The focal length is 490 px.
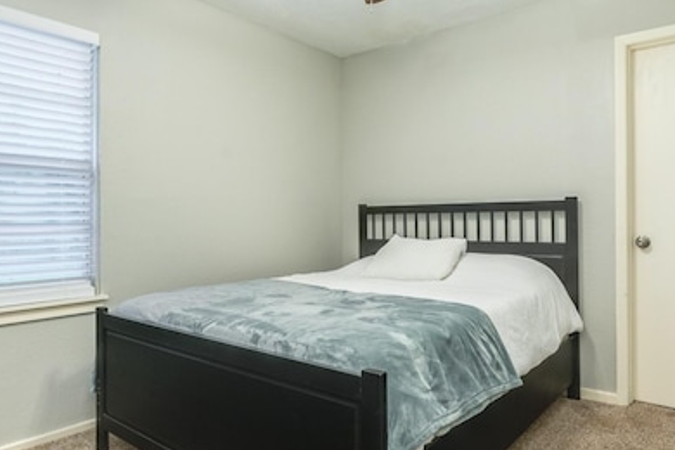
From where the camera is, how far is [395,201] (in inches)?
151

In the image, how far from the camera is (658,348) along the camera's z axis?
2.82 m

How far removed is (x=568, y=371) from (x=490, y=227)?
99 cm

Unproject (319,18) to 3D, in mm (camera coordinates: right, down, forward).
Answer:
(-121, -1416, 3354)

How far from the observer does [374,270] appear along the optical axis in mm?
3149

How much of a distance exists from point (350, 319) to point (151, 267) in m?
1.56

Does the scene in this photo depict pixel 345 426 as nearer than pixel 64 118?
Yes

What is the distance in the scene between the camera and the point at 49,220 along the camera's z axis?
251 centimetres

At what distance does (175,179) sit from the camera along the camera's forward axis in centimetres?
302

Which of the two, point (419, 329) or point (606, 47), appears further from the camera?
point (606, 47)

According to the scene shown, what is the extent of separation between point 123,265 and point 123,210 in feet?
1.01

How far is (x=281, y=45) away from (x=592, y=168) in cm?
232

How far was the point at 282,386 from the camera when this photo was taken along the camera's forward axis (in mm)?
1597

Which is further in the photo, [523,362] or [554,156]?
[554,156]

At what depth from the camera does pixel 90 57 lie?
266 centimetres

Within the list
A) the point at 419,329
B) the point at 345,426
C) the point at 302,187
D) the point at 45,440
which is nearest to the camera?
the point at 345,426

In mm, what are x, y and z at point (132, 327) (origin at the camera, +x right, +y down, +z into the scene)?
(-902, 453, 2202)

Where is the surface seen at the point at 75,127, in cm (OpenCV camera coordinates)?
(-137, -51, 260)

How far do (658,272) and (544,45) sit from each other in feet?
5.03

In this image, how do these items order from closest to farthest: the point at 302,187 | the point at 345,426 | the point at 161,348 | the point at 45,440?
the point at 345,426, the point at 161,348, the point at 45,440, the point at 302,187

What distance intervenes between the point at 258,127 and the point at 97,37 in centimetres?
118

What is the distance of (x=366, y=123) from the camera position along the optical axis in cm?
402

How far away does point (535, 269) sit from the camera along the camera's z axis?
2.83m
